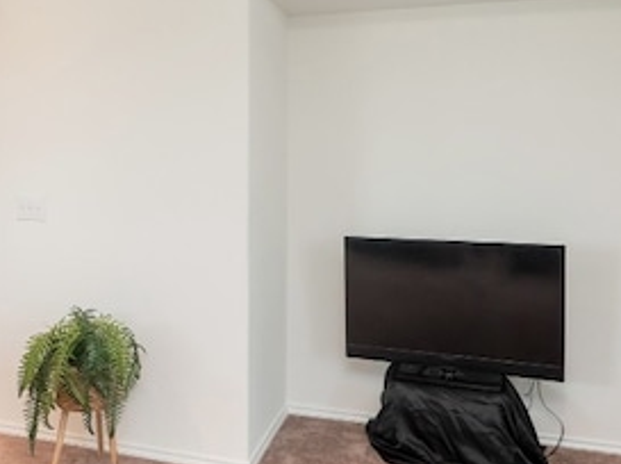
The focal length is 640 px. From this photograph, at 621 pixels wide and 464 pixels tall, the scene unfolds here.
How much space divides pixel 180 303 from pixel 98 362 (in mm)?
476

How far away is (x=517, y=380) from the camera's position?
346 centimetres

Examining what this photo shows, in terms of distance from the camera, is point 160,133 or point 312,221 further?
point 312,221

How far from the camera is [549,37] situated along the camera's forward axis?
320 centimetres

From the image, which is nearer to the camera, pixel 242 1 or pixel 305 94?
pixel 242 1

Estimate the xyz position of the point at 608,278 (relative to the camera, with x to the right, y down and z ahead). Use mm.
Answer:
(1424, 204, 3298)

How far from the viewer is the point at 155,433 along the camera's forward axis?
10.2 ft

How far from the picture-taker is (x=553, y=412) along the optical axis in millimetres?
3441

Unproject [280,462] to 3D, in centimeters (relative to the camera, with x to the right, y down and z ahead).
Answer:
(-16, 107, 313)

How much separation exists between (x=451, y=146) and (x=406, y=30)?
66cm

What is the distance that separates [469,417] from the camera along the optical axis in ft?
9.98

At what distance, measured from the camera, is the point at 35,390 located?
8.67 ft

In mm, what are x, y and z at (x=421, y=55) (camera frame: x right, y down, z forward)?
(571, -940, 3346)

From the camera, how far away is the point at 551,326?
3057 mm

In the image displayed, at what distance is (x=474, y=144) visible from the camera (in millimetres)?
3346

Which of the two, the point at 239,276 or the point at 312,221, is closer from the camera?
the point at 239,276

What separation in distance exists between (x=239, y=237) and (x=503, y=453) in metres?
1.49

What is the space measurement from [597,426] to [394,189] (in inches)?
59.4

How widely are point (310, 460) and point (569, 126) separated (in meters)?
2.05

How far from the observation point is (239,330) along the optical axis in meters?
2.97

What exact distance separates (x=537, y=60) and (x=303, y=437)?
2250mm
